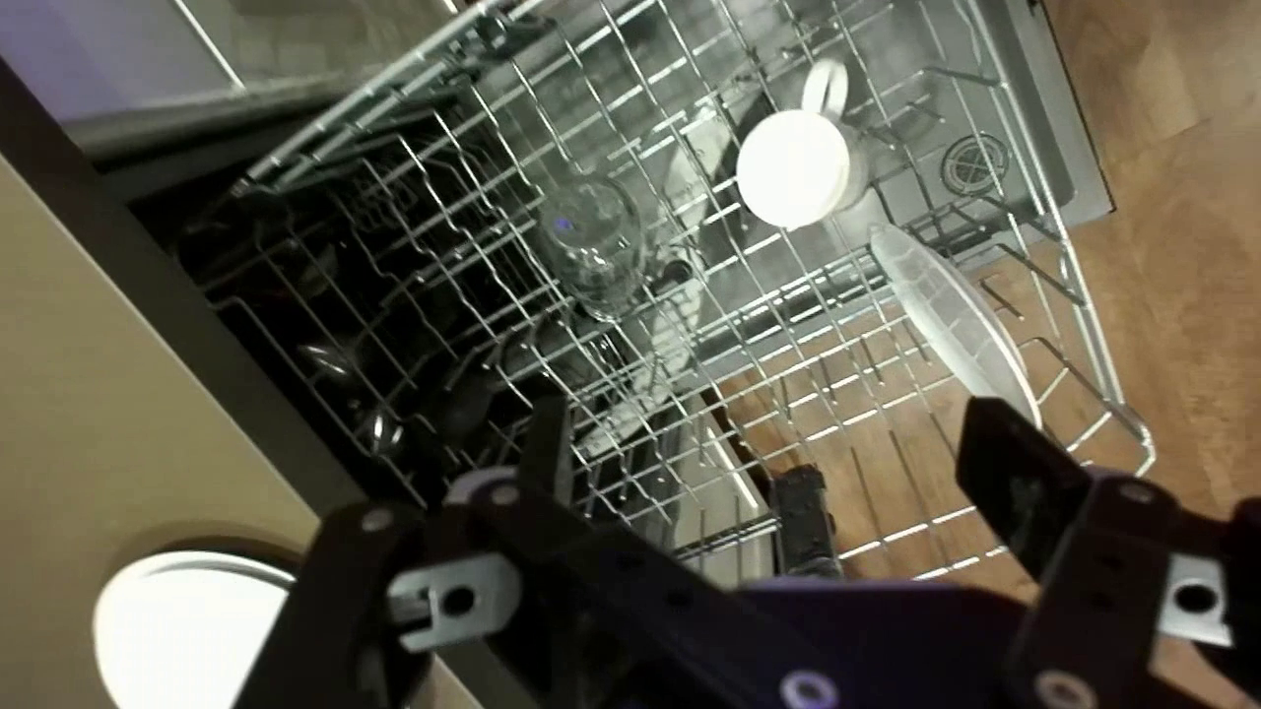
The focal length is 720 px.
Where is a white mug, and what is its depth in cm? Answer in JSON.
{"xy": [803, 168], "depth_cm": 51.1}
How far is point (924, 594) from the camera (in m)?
0.095
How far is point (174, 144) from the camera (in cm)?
52.2
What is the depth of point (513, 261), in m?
0.688
